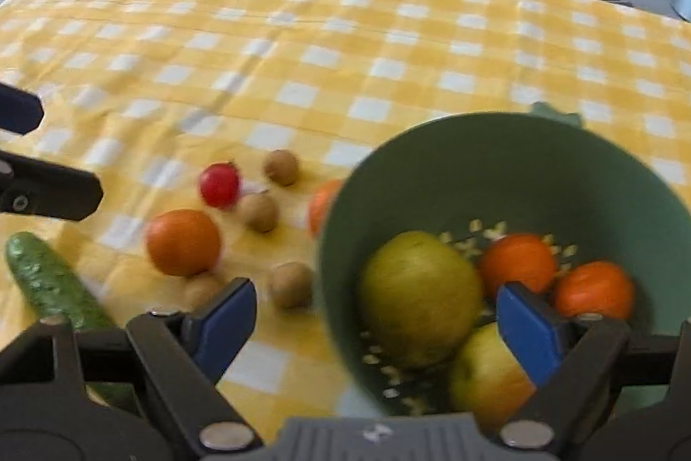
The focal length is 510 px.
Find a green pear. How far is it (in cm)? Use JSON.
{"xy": [420, 294], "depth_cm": 22.4}
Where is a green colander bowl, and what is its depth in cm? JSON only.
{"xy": [645, 185], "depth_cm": 25.6}
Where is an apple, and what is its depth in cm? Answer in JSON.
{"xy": [488, 379], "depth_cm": 20.2}
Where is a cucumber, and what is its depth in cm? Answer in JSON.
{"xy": [51, 285], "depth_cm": 24.3}
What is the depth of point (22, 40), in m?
0.491
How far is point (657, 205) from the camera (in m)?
0.250
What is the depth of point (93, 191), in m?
0.163
